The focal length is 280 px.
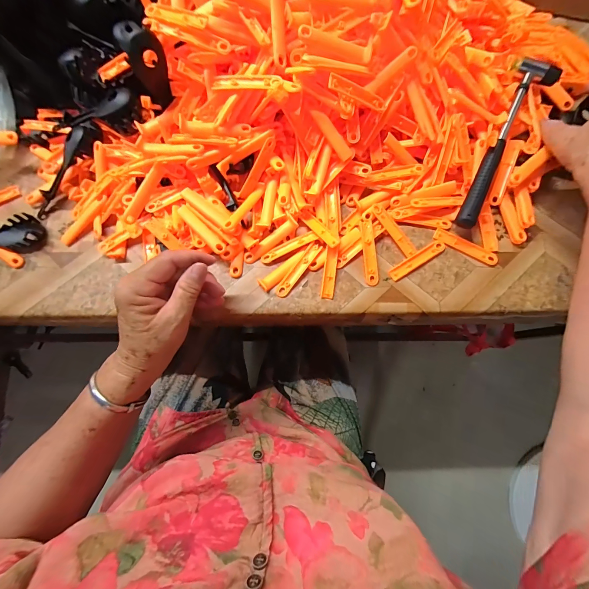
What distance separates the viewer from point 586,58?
0.401 metres

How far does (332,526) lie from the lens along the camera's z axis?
8.77 inches

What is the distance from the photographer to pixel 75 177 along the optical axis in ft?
1.185

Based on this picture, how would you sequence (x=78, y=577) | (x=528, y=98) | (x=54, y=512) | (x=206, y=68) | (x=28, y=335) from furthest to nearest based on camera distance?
(x=28, y=335) > (x=528, y=98) > (x=206, y=68) > (x=54, y=512) > (x=78, y=577)

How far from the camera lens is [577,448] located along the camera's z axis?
209 mm

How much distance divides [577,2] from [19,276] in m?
0.869

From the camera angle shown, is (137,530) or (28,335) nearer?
(137,530)

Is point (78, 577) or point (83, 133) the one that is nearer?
point (78, 577)

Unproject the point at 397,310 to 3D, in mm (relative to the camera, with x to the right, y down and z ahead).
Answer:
(117, 19, 325)

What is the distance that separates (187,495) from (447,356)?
1.017 m

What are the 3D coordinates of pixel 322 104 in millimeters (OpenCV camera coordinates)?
(31, -211, 316)

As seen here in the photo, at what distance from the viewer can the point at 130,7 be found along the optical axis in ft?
1.018

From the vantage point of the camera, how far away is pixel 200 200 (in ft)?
1.088

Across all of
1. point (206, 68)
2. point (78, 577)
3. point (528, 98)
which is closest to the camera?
point (78, 577)

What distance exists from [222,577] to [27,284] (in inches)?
14.35

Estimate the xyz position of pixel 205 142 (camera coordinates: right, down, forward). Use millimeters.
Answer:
(-98, -167, 311)

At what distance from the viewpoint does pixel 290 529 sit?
227 millimetres

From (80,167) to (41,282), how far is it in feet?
0.498

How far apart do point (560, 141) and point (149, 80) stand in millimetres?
435

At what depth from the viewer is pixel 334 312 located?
328 millimetres

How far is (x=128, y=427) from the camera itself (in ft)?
0.972

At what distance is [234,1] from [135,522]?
1.520 ft

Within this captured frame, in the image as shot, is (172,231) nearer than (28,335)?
Yes
